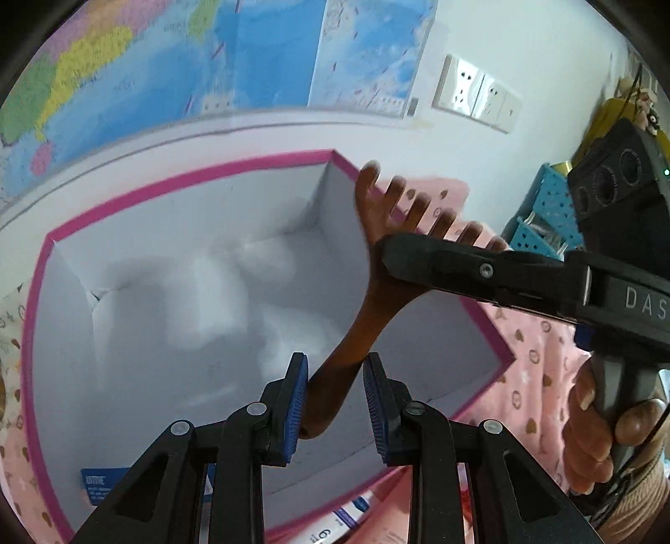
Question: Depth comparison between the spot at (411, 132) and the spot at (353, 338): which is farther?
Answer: the spot at (411, 132)

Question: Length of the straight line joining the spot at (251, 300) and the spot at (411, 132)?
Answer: approx. 11.5in

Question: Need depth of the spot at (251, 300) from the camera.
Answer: approx. 9.3in

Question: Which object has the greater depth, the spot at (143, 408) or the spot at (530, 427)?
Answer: the spot at (530, 427)

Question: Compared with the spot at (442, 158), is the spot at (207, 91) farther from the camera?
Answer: nope

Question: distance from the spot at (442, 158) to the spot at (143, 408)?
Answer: approx. 19.5in

